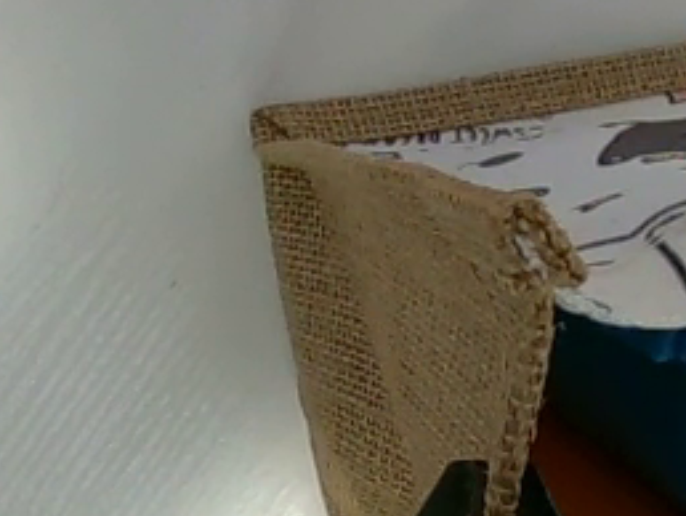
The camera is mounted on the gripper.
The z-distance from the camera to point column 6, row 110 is 24.0 centimeters.
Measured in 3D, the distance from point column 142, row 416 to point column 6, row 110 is 7.6 centimeters.
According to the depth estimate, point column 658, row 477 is 15.4 centimeters from the camera.
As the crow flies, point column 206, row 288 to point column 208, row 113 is 4.1 centimeters.
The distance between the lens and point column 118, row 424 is 25.7 centimeters.
